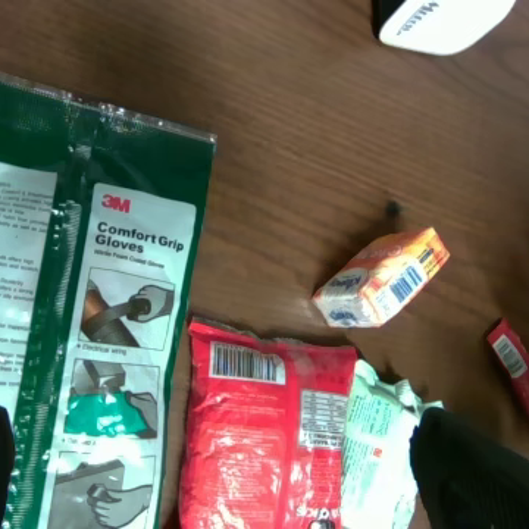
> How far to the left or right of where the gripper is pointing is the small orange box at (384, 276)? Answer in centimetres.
right by 10.2
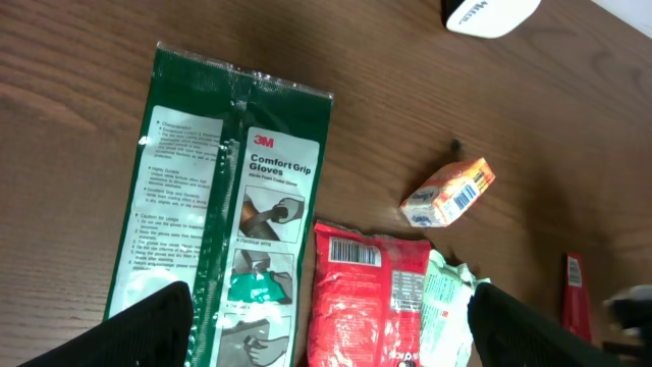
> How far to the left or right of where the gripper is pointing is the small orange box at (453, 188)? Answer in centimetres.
right by 10.7
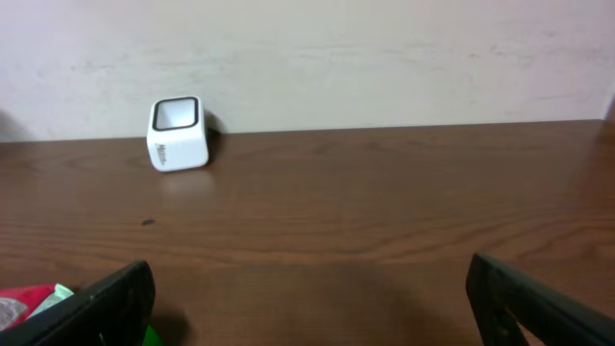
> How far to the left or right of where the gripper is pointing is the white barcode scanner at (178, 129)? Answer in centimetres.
left by 19.8
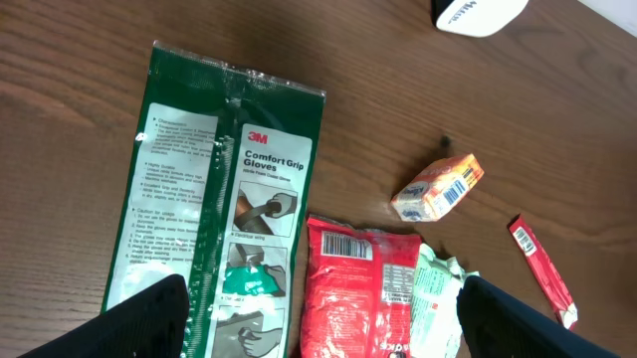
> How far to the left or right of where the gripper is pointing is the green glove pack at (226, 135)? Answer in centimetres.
left by 7.4
